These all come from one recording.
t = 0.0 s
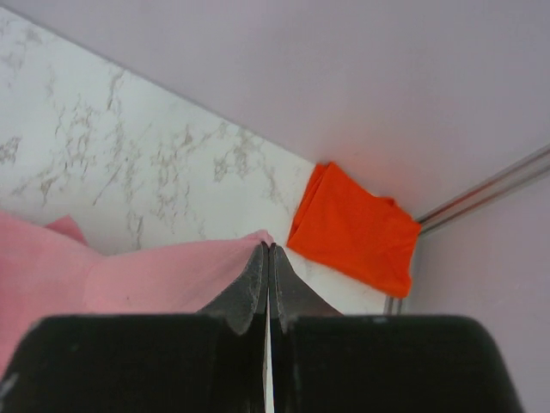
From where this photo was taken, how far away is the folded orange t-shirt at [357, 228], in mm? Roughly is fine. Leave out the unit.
609
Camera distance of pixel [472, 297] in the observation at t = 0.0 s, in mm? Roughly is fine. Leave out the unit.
513
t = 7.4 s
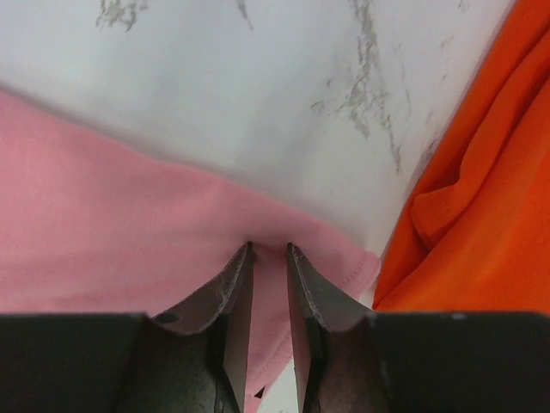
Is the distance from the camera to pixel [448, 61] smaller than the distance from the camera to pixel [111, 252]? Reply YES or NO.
NO
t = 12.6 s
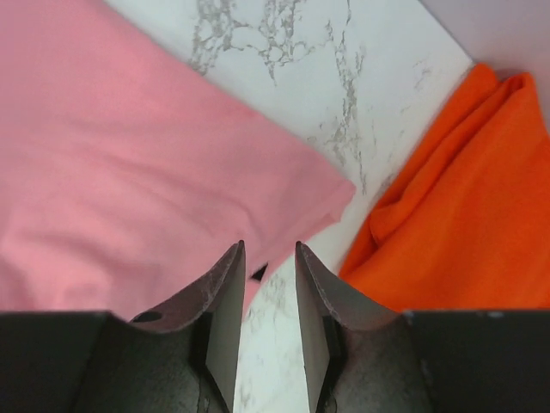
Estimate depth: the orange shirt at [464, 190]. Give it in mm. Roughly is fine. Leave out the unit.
232
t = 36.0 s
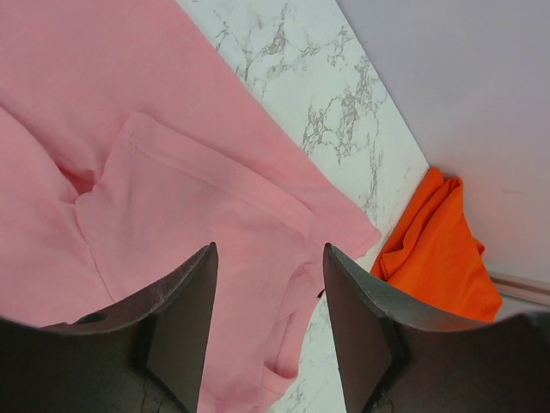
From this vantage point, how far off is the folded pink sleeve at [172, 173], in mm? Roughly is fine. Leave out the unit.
236
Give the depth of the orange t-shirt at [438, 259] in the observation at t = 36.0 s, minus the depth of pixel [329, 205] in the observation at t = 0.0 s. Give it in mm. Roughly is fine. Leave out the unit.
-223
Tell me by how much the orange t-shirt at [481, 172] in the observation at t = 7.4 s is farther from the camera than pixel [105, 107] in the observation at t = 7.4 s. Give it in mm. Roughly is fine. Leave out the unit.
30
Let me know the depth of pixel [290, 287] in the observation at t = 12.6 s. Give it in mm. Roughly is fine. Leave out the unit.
243
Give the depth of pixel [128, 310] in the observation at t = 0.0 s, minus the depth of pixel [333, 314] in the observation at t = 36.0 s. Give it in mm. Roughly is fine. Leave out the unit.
239
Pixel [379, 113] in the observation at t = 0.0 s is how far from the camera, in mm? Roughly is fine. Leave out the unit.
539
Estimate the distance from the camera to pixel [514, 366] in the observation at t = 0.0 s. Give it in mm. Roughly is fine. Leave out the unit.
409
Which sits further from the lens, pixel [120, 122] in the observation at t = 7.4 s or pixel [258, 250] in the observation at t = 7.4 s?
pixel [258, 250] in the observation at t = 7.4 s
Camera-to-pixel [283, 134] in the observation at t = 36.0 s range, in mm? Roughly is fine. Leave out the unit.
284
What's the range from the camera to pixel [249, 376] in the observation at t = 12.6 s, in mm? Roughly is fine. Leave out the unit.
246
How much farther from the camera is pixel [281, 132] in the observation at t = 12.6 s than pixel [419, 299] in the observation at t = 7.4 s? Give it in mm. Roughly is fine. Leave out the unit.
56
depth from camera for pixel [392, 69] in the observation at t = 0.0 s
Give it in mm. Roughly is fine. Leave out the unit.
470
